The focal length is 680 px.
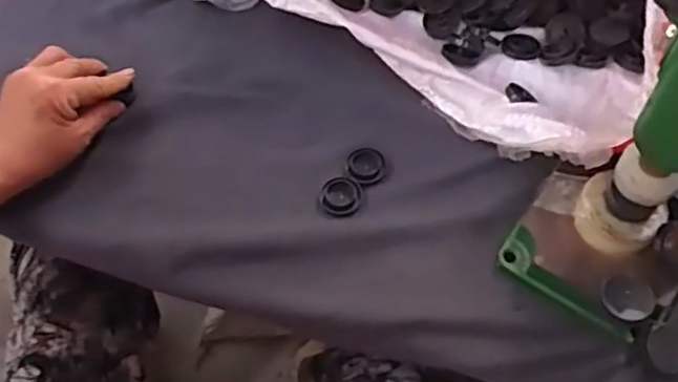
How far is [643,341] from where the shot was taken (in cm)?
46.1

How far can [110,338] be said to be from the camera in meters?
0.603

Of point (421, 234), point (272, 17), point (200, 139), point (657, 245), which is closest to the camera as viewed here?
point (657, 245)

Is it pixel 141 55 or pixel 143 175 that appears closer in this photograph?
pixel 143 175

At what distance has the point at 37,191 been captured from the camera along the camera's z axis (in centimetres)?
54.2

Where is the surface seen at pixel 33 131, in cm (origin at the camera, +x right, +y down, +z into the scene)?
(-23.2, -4.5, 51.3)

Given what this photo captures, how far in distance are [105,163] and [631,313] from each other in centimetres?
41.1

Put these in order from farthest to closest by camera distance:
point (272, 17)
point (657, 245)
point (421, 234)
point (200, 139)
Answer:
point (272, 17) → point (200, 139) → point (421, 234) → point (657, 245)

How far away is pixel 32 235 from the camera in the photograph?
552 millimetres

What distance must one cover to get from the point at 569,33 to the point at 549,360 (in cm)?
28.8

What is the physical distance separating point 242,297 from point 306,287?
4.9 centimetres

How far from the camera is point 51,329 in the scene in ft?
1.905

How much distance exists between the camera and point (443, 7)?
613 millimetres

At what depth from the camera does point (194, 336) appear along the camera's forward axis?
0.972 meters

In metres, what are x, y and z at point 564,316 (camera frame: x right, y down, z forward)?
(0.160, 0.089, 0.481)

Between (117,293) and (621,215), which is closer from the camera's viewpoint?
(621,215)

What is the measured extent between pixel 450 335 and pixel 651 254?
0.481ft

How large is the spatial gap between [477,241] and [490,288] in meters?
0.036

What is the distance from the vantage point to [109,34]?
63.8 centimetres

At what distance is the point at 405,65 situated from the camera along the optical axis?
22.69 inches

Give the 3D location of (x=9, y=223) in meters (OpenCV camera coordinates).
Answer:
(-0.267, 0.026, 0.547)

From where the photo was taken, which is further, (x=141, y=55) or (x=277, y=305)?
(x=141, y=55)

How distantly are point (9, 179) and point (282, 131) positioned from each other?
8.47 inches
